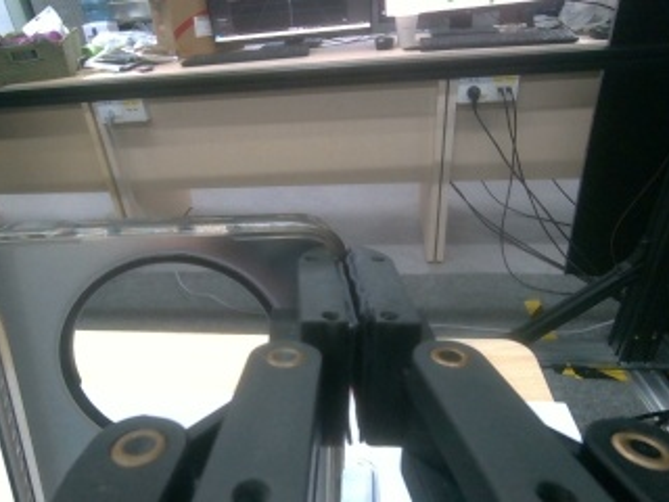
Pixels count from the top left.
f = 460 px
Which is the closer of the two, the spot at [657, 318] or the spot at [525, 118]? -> The spot at [657, 318].
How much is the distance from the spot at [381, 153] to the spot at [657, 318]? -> About 89.9 cm.
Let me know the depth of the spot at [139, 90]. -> About 103.1 cm.
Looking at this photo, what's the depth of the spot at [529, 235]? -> About 186.1 cm.
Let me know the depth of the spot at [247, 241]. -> About 13.1 cm.
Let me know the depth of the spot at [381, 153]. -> About 157.1 cm.
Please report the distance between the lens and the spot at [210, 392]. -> About 38.7 cm.
